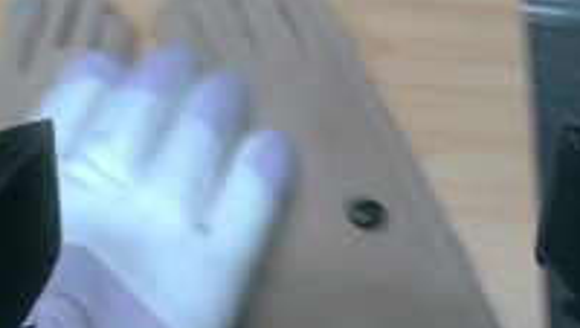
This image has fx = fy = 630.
(1) distance from camera to the spot at (88,233)? Tell me briefly.
Solution: Depth: 0.209 meters.
(2) Does the spot at (97,21) appear closer to the camera than the spot at (285,213) in this picture? Reply YES or NO.
Solution: NO
(3) Tell me how far into the scene the spot at (207,326) sits, measured from the camera. Tell me briefly.
Solution: About 0.204 meters from the camera.
(4) Who is nearer to the camera, the spot at (114,120) or the spot at (395,53)? Tell me briefly.
Solution: Going with the spot at (114,120).
(5) Find the depth of the spot at (291,265). Tell me briefly.
Solution: Approximately 0.234 meters.
(6) Between the spot at (114,120) and the spot at (395,53), what's the distance? Answer in a sentence.
Solution: I'd say 0.148 meters.
(7) Not the pixel distance, the real one: how far is the spot at (207,326) from the spot at (97,21)? Tell me briefly.
Solution: Looks like 0.191 meters.
